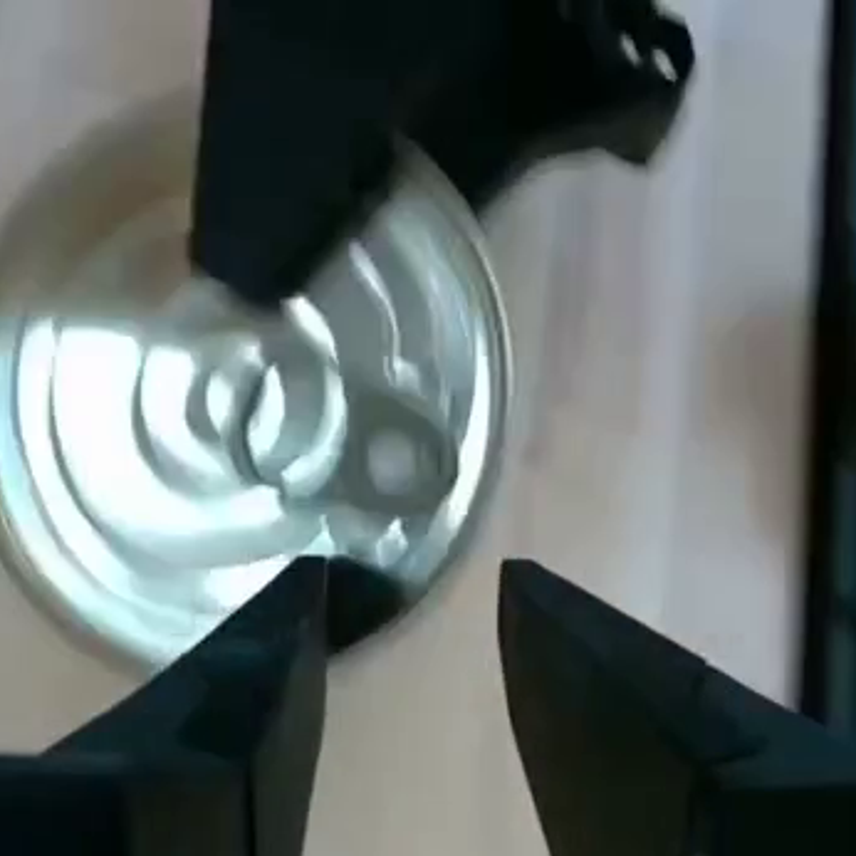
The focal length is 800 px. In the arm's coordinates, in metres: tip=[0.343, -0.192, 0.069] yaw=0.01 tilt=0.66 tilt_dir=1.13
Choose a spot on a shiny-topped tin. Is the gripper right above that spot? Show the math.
Shiny-topped tin: at (214, 436)
Spot straight below the gripper: (256, 615)
Offset right in the image: about -0.024 m
Offset up in the image: about 0.021 m
Image right, in the arm's axes = (cos(yaw), sin(yaw)) = (cos(0.01), sin(0.01)) = (1.000, 0.010)
Image up, in the arm's axes = (-sin(yaw), cos(yaw)) = (-0.010, 1.000)
Move = offset right * image right + offset up * image up = -0.024 * (1.000, 0.010) + 0.021 * (-0.010, 1.000) = (-0.024, 0.021) m
New position = tip + move = (0.343, -0.192) + (-0.024, 0.021) = (0.319, -0.171) m
Length of the move = sqrt((-0.024)^2 + 0.021^2) = 0.032 m
Lined up (within 0.02 m)? 0.032 >= 0.02, so no
